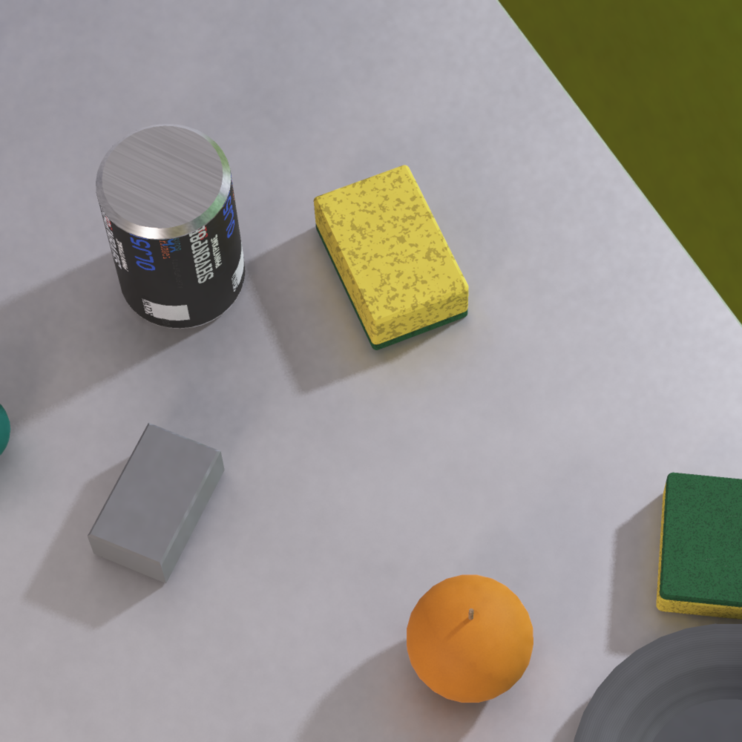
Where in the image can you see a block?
(156, 502)

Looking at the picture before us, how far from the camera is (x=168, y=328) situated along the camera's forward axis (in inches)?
48.70

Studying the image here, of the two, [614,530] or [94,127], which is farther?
[94,127]

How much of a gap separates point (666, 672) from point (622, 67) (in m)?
0.92

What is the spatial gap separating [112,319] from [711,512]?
364 millimetres

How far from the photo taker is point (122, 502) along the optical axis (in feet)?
3.79

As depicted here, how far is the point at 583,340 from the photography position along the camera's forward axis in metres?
1.23

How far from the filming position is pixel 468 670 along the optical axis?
1.08 metres

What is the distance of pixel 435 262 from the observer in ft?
3.98

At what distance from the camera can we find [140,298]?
3.977ft

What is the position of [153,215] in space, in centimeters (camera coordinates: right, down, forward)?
(-11.7, -8.4, 114.3)

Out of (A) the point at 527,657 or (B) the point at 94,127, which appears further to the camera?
(B) the point at 94,127

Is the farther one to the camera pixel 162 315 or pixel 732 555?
pixel 162 315

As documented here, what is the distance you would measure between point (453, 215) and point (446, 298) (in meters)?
0.08

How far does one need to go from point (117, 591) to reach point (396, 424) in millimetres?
183

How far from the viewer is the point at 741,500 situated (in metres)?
1.15

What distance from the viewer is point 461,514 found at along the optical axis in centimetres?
117.9

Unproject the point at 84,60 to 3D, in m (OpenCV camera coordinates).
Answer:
(-0.179, -0.194, 1.326)
